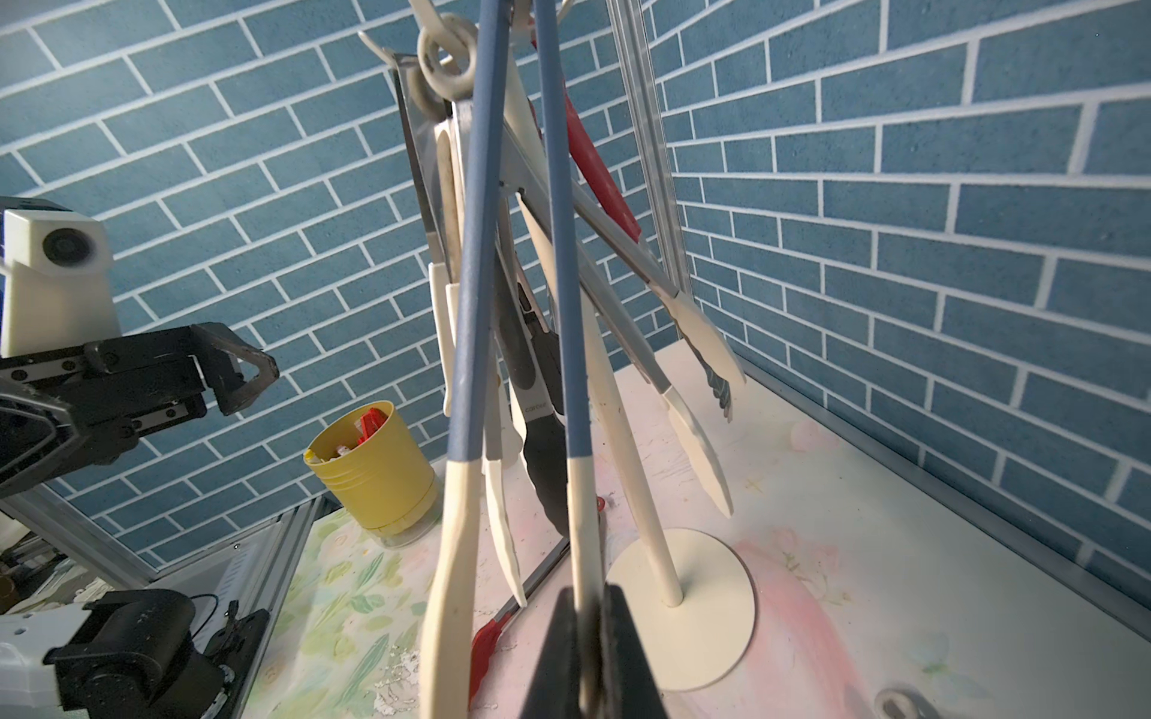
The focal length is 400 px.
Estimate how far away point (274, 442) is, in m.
0.665
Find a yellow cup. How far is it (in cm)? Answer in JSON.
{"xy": [381, 477], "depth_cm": 50.7}
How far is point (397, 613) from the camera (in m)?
0.470
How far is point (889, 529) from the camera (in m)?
0.373
